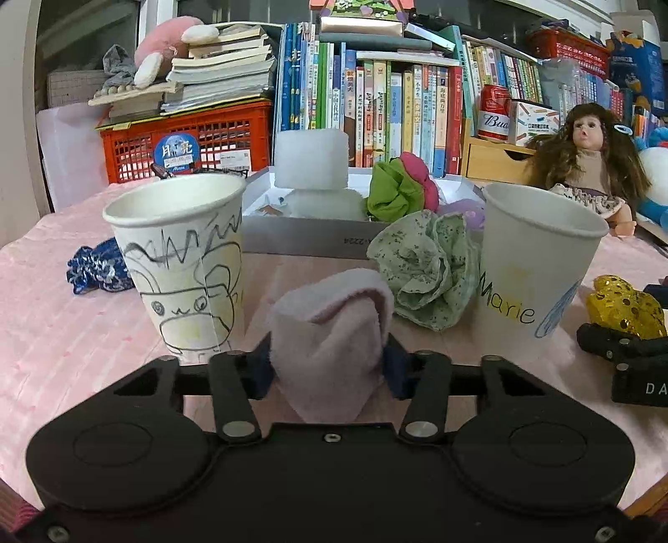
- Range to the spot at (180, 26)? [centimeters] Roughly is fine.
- The spot at (180, 26) sits about 42 centimeters away.
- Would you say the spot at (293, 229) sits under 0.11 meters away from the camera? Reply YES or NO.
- NO
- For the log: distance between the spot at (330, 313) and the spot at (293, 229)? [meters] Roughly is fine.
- Close to 0.15 meters.
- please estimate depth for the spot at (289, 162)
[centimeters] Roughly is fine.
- 27 centimeters, roughly.
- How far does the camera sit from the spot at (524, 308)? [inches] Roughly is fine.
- 5 inches.
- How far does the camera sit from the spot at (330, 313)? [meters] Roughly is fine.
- Close to 0.12 meters.
